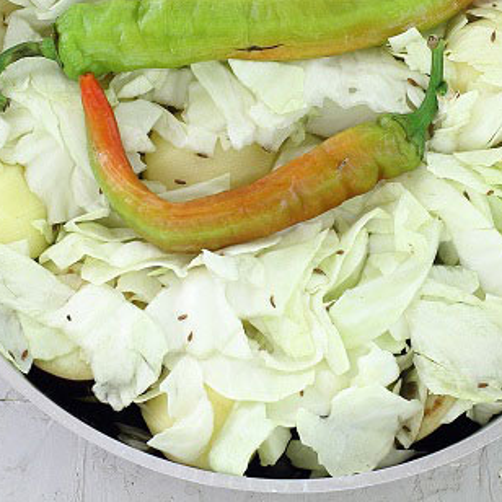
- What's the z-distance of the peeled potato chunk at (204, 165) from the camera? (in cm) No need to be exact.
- 61 centimetres
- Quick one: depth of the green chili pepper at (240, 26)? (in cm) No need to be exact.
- 60 centimetres
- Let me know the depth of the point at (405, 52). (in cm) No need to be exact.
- 60 centimetres
